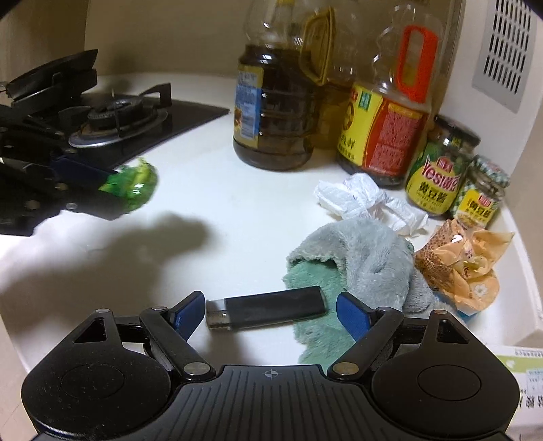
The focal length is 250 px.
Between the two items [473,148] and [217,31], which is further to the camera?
[217,31]

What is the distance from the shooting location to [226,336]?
15.3 centimetres

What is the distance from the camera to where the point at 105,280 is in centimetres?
16.9

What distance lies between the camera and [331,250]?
18.1cm

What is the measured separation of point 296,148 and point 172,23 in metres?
0.590

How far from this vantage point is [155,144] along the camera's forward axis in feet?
1.131

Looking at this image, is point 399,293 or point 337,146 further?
point 337,146

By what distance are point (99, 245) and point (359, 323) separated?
0.213 m

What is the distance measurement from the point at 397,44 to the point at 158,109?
1.396ft

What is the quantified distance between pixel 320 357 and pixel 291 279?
6.4 centimetres

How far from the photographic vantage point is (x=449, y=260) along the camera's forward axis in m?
0.137

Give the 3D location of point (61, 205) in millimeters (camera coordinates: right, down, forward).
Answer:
(-114, -15, 106)

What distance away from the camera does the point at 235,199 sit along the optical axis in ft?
0.848

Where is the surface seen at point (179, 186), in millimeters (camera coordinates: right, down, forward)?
(-99, -51, 267)

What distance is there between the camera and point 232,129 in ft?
1.307

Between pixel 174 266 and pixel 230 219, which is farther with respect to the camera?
pixel 230 219

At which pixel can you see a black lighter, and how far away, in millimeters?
(268, 310), 157 millimeters

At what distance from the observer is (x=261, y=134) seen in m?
0.275
